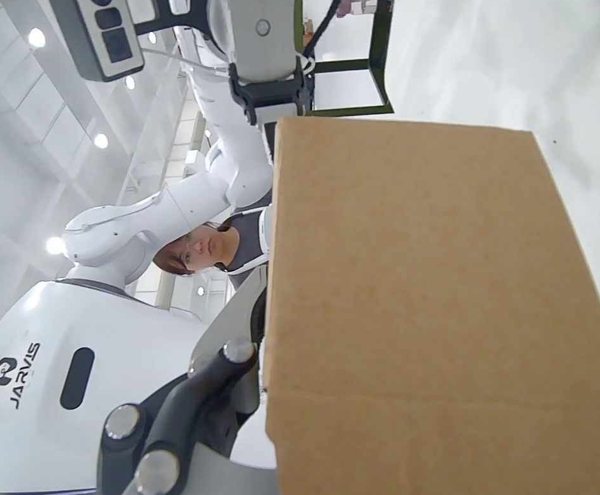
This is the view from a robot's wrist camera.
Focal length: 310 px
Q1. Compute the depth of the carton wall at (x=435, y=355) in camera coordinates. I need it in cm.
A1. 6.0 cm

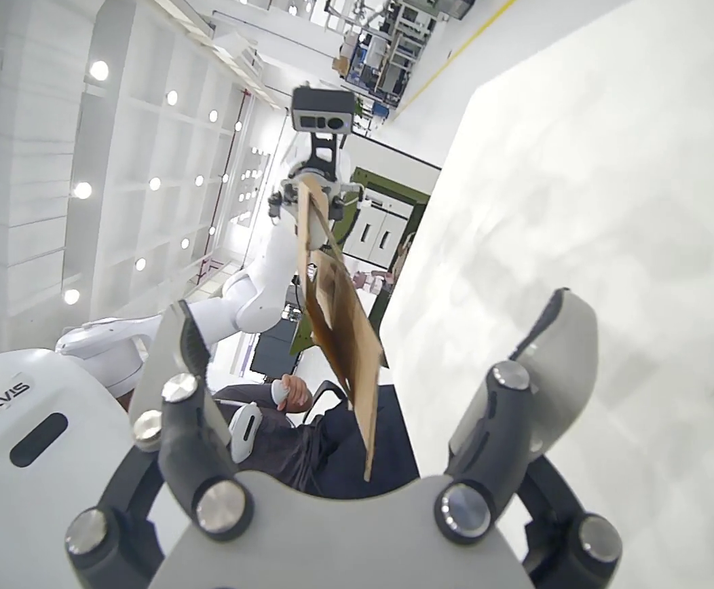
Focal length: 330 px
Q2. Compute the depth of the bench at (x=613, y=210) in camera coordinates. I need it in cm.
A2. 25.6 cm

